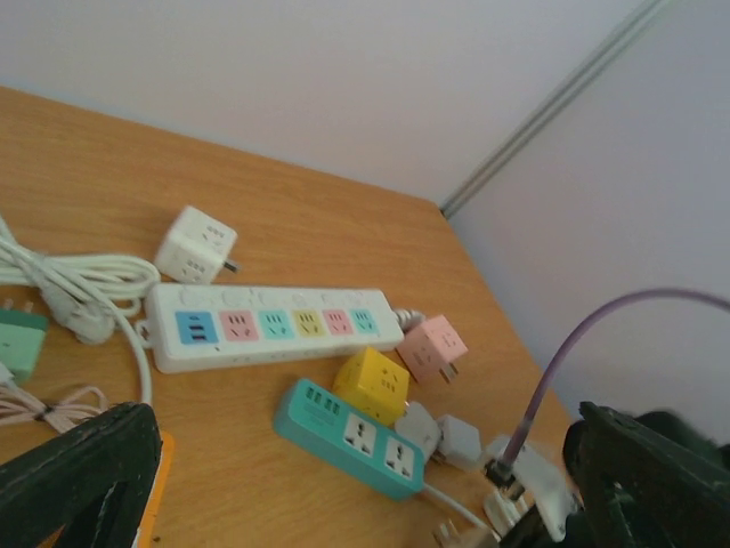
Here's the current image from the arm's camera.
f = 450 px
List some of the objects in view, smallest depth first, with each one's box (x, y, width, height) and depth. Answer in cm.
- green plug adapter: [0, 309, 49, 76]; 31.3 cm
- white coiled power cord: [0, 216, 160, 188]; 36.6 cm
- white power strip: [137, 283, 267, 90]; 39.2 cm
- teal power strip: [274, 379, 150, 121]; 41.1 cm
- white power plug: [154, 206, 84, 78]; 42.1 cm
- white power plug: [395, 402, 46, 58]; 50.4 cm

